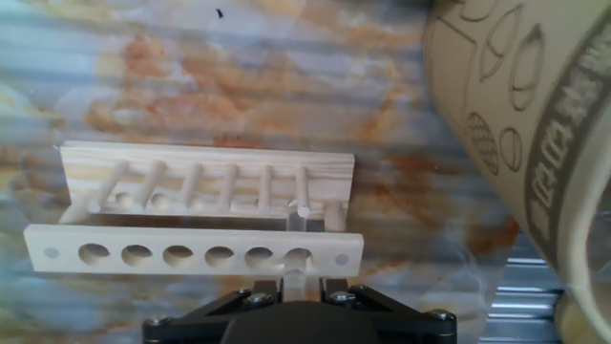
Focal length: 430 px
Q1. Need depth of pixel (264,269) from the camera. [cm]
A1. 32.4

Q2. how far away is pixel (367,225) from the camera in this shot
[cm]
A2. 41.1

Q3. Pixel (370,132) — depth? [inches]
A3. 14.4

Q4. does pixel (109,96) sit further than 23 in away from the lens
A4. Nope.

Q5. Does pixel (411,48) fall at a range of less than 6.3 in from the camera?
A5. Nope.

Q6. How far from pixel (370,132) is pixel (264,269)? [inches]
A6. 5.6

